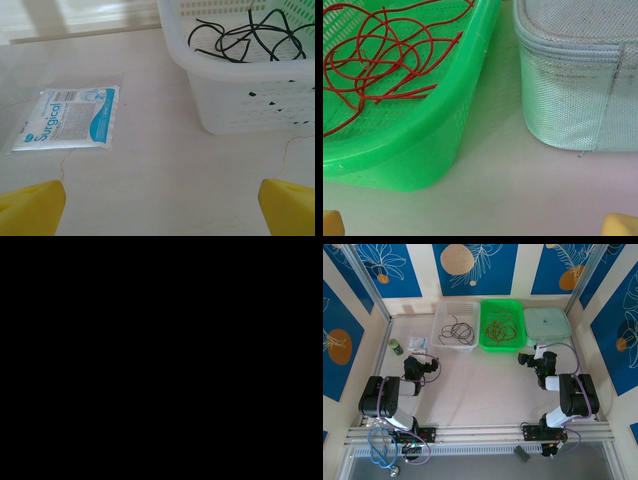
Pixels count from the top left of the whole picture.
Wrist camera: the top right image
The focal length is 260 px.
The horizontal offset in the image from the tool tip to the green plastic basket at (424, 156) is 0.028 m left.
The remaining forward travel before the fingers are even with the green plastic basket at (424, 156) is 0.060 m.
